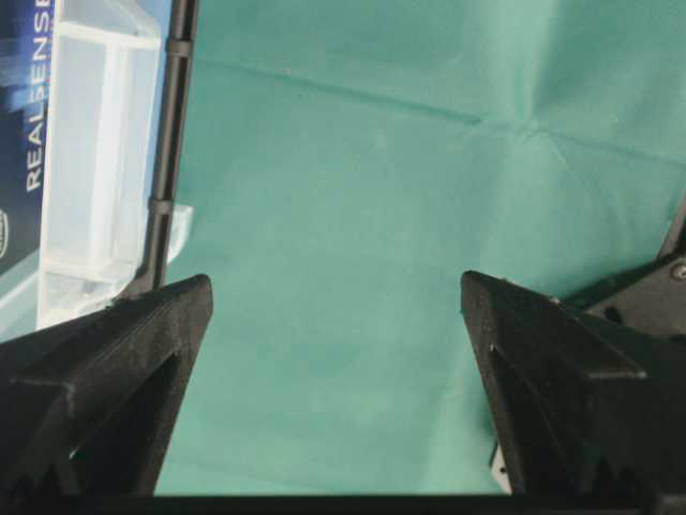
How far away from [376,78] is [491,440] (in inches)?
8.61

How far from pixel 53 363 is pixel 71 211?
0.102 metres

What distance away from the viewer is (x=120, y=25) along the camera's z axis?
0.172m

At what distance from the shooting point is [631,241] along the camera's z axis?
0.362 metres

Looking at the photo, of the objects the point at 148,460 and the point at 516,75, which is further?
the point at 516,75

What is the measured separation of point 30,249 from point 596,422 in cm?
25.3

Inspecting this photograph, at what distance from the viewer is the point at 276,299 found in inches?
15.20

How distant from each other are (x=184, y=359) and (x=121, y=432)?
2.2 cm

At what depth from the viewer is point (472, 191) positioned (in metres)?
0.358

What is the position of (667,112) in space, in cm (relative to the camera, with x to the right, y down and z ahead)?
(16.0, -7.5, 33.8)

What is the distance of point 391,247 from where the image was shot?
1.220 feet

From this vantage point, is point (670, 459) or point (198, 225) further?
point (198, 225)

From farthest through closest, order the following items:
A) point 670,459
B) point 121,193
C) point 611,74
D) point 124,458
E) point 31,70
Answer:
point 611,74 > point 31,70 > point 121,193 > point 124,458 > point 670,459

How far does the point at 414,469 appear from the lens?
1.383 feet

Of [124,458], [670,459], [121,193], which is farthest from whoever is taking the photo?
[121,193]

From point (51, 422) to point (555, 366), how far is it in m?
0.071

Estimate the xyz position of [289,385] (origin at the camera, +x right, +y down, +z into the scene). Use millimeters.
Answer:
(-28, 70, 405)

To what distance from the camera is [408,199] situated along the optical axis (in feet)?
1.187

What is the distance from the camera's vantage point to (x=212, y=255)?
379mm

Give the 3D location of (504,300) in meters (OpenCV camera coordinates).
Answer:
(0.030, 0.006, 0.128)

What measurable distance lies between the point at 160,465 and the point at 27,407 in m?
0.051

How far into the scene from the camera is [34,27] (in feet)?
0.822

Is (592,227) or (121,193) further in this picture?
(592,227)
